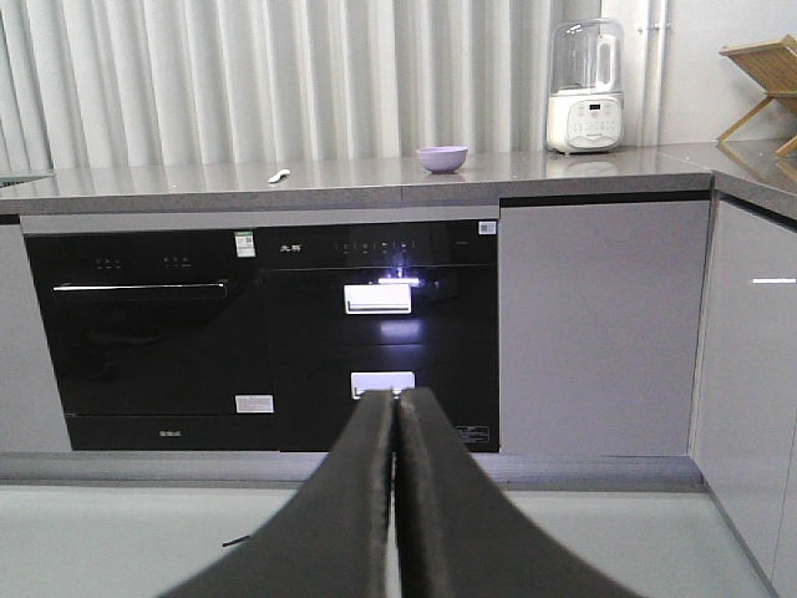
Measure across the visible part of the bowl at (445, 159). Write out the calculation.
Real size: about 11.1 cm
Endpoints: (420, 159), (465, 159)
Size in pixels = 465 - 420 = 45 px
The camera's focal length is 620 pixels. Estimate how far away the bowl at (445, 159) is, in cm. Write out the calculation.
Depth = focal length * real size / size in pixels = 620 * 11.1 / 45 = 152.9 cm
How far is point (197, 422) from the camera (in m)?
1.67
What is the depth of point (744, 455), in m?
1.26
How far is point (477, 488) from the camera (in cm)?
8.2
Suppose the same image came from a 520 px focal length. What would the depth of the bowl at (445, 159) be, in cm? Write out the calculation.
Depth = focal length * real size / size in pixels = 520 * 11.1 / 45 = 128.3 cm
